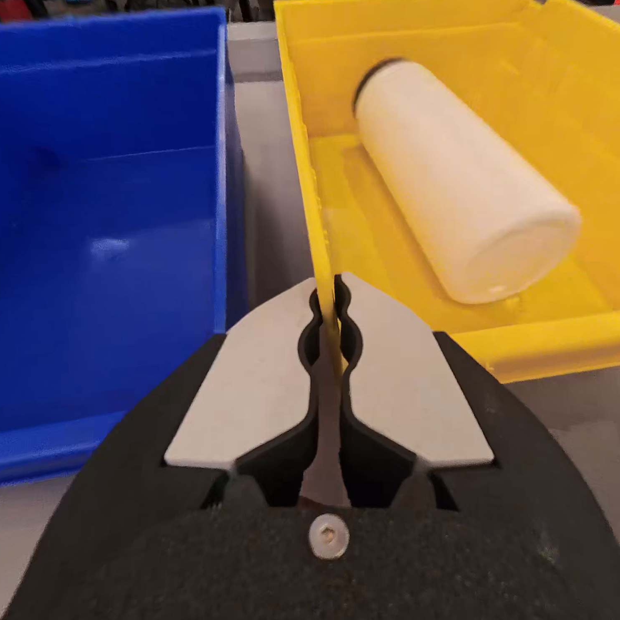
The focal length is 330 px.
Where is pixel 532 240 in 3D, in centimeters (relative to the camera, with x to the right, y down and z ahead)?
(11.2, -3.5, 15.8)

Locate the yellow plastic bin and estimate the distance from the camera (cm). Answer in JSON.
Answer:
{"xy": [518, 47], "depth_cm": 25.3}

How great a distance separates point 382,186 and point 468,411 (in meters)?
0.237

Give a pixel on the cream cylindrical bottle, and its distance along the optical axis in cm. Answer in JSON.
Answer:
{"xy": [453, 181], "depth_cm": 17.5}

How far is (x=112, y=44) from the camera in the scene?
10.26 inches

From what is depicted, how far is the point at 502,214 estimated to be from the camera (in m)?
0.154

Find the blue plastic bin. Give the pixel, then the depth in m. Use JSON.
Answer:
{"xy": [77, 207], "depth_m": 0.296}

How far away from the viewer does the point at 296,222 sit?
0.892 ft

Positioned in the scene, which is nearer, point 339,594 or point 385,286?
point 339,594

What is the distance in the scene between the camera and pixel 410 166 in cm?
20.1

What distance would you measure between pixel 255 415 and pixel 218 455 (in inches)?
0.41

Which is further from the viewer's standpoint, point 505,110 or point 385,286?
point 505,110

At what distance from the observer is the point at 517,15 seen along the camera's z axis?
0.814 ft

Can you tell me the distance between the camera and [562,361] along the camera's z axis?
0.140 meters

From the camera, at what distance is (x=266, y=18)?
1.921m

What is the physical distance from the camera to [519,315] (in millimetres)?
200

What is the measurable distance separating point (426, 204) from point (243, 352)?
0.151 metres

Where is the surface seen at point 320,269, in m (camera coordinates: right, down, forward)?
(0.005, -0.014, 0.116)

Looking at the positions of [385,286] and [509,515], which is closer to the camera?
[509,515]

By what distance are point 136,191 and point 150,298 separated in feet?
0.400
